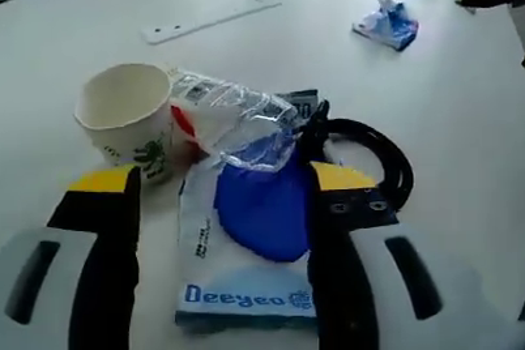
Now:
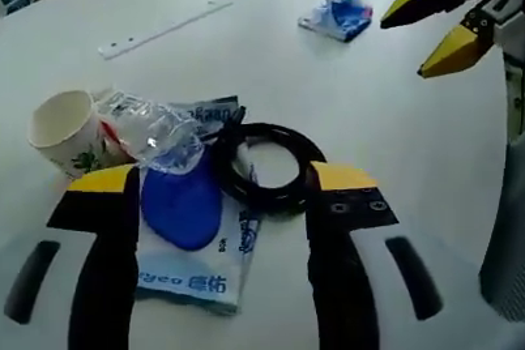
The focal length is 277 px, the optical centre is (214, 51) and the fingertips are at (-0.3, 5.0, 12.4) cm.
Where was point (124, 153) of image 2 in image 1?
[193, 145]
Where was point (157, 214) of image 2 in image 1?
[238, 220]
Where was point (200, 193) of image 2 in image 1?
[289, 196]
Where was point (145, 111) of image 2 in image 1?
[234, 95]
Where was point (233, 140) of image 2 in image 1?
[320, 135]
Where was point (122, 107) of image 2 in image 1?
[200, 90]
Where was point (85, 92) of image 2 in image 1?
[158, 68]
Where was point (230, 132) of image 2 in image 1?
[318, 126]
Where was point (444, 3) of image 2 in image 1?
out of view
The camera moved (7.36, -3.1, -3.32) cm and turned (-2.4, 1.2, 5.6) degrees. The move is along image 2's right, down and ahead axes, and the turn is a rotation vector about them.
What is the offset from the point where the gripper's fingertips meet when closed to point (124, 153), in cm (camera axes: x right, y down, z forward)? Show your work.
In image 1: (193, 145)
Lens distortion: too large to triangulate
Depth ≈ 25.9 cm
Right of the camera ≈ -9.1 cm
Down from the camera ≈ 10.4 cm
Offset = (right, down, depth) − fingertips = (-9.1, 10.4, 25.9) − (-0.3, 5.0, 12.4) = (-8.8, 5.4, 13.5) cm
Between the fingers? no
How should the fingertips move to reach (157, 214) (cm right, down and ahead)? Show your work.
In image 1: (238, 220)
Lens distortion: too large to triangulate
Depth ≈ 20.3 cm
Right of the camera ≈ -4.8 cm
Down from the camera ≈ 13.9 cm
Offset = (right, down, depth) − fingertips = (-4.8, 13.9, 20.3) − (-0.3, 5.0, 12.4) = (-4.5, 8.9, 7.9) cm
Between the fingers? no
